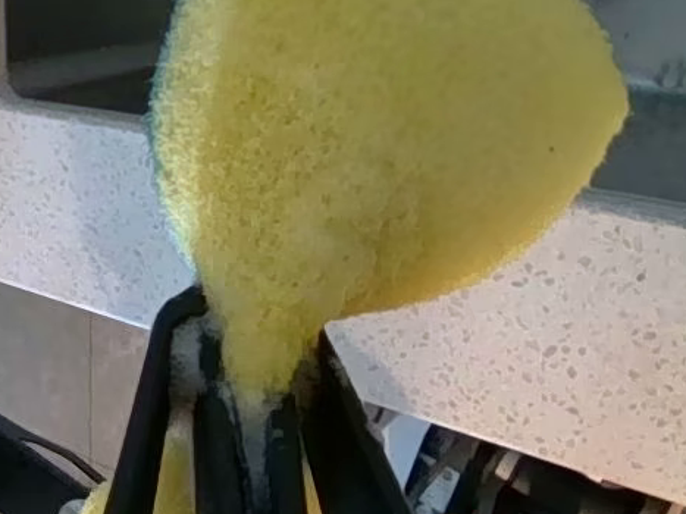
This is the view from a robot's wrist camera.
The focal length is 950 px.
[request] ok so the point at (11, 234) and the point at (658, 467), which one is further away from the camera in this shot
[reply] point at (11, 234)
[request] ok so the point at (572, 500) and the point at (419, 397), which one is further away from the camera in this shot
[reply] point at (572, 500)
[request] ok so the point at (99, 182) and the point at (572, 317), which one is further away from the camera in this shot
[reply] point at (99, 182)
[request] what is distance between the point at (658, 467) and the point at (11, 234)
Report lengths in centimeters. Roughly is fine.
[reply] 34
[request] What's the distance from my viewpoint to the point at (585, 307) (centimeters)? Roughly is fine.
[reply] 36
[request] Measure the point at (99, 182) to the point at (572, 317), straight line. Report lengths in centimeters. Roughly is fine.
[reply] 23
